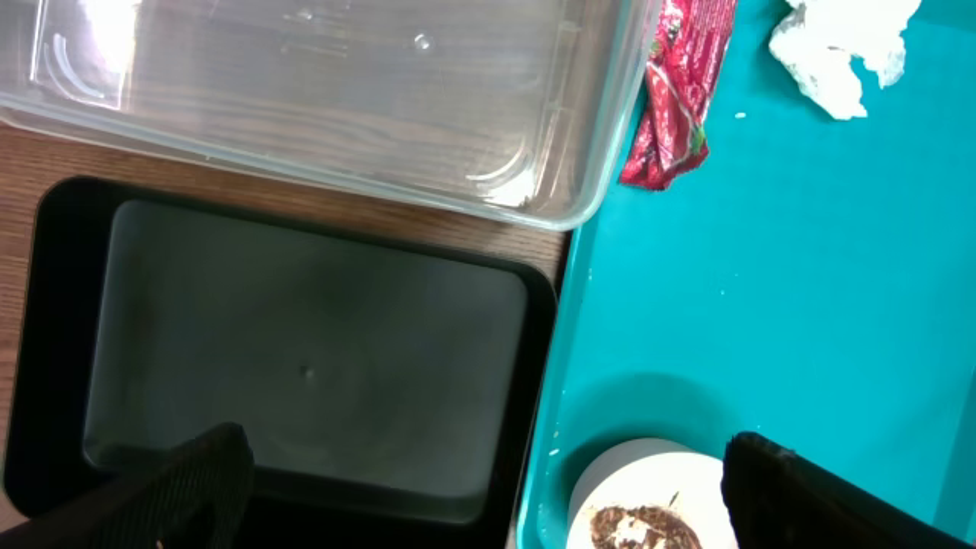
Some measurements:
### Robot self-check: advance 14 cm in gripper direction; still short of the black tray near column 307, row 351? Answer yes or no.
Yes

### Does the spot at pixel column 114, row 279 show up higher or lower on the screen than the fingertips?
Higher

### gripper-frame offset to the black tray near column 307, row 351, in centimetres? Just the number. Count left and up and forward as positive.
(11.1, -10.3, 18.1)

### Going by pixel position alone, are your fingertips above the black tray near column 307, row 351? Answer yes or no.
No

